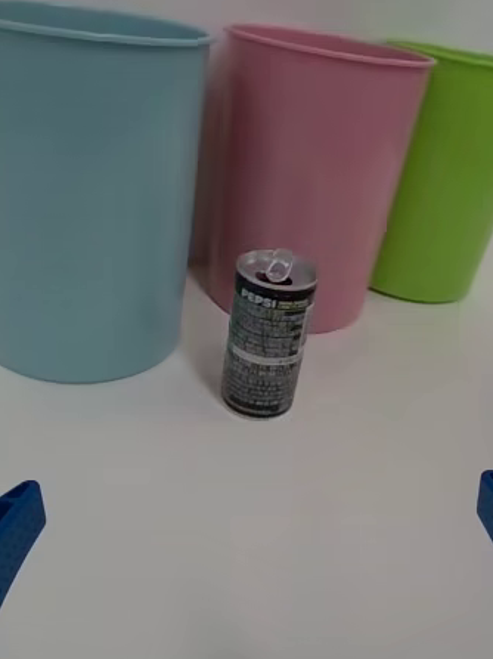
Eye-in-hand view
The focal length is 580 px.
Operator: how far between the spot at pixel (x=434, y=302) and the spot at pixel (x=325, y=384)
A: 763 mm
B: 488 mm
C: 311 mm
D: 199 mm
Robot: D: 199 mm
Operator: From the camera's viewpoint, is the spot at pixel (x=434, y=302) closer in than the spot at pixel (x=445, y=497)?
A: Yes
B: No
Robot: B: No
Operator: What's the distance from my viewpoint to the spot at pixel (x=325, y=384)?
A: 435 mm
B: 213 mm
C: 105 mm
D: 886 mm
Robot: A: 435 mm
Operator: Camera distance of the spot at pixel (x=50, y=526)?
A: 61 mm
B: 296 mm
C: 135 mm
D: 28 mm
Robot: B: 296 mm
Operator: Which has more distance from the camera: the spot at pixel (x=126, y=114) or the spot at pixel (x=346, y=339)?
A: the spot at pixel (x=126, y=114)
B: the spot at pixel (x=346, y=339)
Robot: B: the spot at pixel (x=346, y=339)
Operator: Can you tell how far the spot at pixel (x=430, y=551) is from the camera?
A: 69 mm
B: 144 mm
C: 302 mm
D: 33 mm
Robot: C: 302 mm
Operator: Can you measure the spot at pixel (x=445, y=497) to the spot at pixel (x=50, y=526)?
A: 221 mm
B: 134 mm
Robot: A: 221 mm
